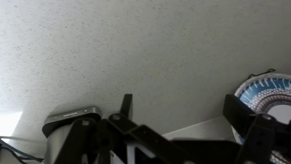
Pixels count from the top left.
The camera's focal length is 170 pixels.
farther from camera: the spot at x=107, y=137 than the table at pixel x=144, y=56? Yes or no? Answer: No
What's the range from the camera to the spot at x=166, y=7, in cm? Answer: 44.2cm
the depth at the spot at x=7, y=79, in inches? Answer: 17.0in
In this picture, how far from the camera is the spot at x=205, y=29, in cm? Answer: 50.6cm
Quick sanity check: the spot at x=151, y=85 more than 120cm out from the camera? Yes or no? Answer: No
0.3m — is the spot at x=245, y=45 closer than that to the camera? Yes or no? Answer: No
